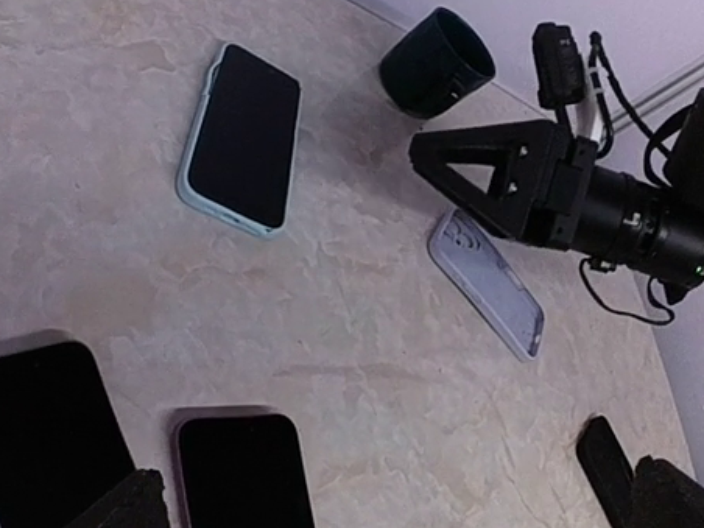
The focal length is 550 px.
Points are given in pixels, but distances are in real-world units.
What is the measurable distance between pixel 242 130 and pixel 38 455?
0.785ft

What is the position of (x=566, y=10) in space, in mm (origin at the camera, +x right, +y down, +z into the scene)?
(288, -344, 653)

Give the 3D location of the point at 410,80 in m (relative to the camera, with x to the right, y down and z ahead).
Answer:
(0.055, -0.175, 0.503)

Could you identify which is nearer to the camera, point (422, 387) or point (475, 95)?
point (422, 387)

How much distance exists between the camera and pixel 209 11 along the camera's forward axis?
1.313 ft

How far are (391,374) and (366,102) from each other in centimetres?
25.5

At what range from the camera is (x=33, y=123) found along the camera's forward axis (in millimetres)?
266

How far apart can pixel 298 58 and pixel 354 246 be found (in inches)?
7.08

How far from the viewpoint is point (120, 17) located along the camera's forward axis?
0.336 metres

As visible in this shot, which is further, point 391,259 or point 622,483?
point 622,483

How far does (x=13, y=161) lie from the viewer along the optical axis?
25.1 cm

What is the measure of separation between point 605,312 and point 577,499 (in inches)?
11.52

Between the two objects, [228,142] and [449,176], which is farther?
[228,142]

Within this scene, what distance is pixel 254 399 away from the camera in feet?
0.970

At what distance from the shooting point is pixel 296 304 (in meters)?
0.343

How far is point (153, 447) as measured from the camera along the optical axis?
9.69 inches

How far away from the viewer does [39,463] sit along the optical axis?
0.198 meters

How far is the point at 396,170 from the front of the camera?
47.8cm

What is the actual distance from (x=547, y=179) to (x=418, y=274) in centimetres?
16.4

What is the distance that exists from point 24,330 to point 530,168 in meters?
0.275

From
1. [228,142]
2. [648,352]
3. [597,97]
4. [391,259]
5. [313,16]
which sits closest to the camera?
[597,97]

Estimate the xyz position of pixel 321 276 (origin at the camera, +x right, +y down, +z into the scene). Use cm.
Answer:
(-2.0, 0.8, 36.8)

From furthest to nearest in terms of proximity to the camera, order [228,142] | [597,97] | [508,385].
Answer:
1. [508,385]
2. [228,142]
3. [597,97]
